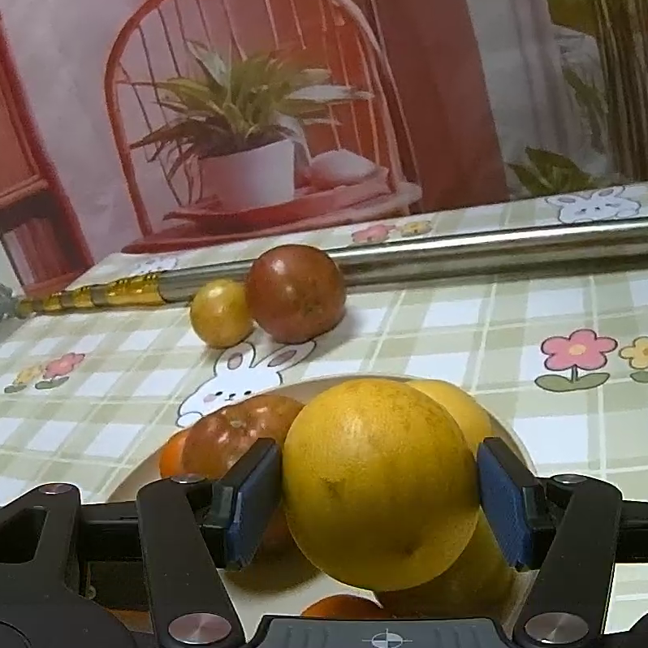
[request] Can you estimate how wide the grapefruit actually is?
[reply] About 40 mm.
[request] What is the depth value of the grapefruit?
[reply] About 114 mm from the camera.
